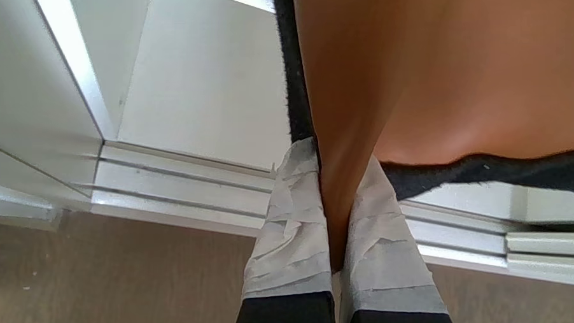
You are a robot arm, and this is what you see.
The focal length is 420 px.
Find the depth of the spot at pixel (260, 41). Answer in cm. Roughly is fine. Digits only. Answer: 70
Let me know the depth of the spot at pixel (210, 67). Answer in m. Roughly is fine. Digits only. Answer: 0.66
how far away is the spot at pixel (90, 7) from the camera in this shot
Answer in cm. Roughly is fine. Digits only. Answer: 28
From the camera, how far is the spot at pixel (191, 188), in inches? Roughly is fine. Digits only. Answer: 25
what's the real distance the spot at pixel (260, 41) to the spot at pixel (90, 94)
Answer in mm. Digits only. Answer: 371
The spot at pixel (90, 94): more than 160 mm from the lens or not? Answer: Yes
